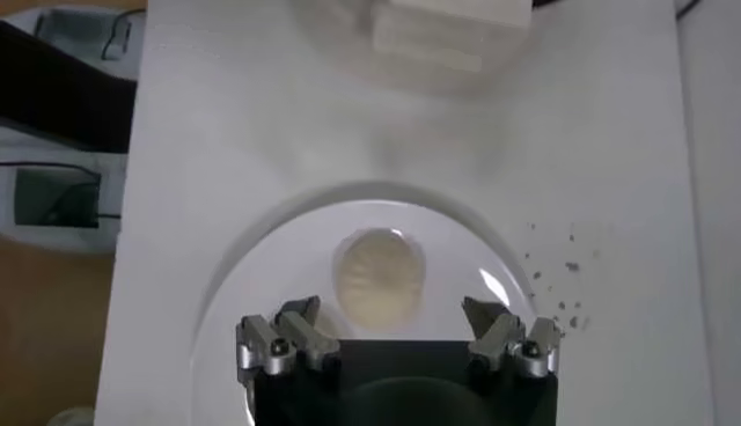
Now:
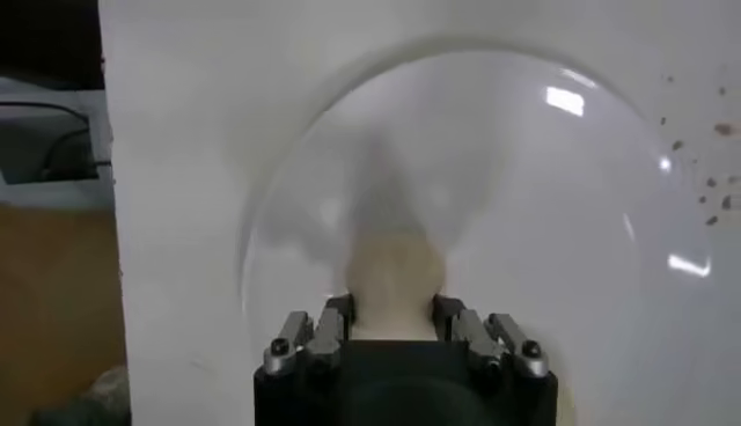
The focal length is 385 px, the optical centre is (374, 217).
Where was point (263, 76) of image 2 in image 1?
[236, 196]
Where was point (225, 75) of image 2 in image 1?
[209, 193]
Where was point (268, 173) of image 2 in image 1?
[228, 266]
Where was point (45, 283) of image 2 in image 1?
[24, 315]
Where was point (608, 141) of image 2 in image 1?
[478, 269]
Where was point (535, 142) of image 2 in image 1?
[426, 264]
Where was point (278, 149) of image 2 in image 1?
[238, 250]
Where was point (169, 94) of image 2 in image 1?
[167, 202]
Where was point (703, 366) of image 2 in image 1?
out of view
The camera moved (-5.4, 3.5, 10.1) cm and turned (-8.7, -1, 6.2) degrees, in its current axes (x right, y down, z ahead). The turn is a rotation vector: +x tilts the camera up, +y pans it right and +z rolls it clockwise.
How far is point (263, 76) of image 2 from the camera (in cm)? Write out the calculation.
Match in image 1: (236, 196)
Lens distortion: small
Corrected for the turn = (236, 196) rotated by (8.7, 1, -6.2) degrees = (237, 152)
Parallax in y = 152 - 76 = 76 px
Pixels from centre = 152 - 217 = -65 px
Depth = (focal length * move down - pixels from centre * move ahead) / parallax = (385 * 3.5 - (-65) * 10.1) / 76 = (1347.5 - (-656.5)) / 76 = 2004 / 76 = 26.4 cm
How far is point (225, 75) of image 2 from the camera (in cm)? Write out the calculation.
Match in image 1: (209, 193)
Lens distortion: small
Corrected for the turn = (209, 193) rotated by (8.7, 1, -6.2) degrees = (209, 152)
Parallax in y = 152 - 75 = 77 px
Pixels from centre = 152 - 217 = -65 px
Depth = (focal length * move down - pixels from centre * move ahead) / parallax = (385 * 3.5 - (-65) * 10.1) / 77 = (1347.5 - (-656.5)) / 77 = 2004 / 77 = 26.0 cm
